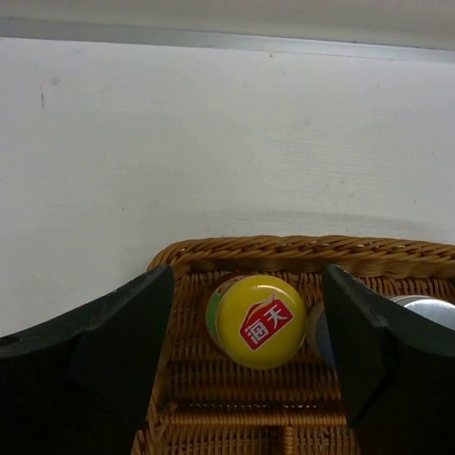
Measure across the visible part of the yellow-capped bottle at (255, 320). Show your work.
Physical span ≈ 3.3 cm
Opposite edges: (255, 275), (255, 368)
Apparent span = 368 − 275 = 93 px
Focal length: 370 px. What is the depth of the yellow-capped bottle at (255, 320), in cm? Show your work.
Depth = focal length × physical span ÷ apparent span = 370 × 3.3 ÷ 93 = 13.1 cm
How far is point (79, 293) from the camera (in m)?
0.314
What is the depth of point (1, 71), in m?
0.350
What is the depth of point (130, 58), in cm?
36.7
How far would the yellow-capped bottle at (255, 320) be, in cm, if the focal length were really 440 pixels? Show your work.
Depth = focal length × physical span ÷ apparent span = 440 × 3.3 ÷ 93 = 15.6 cm
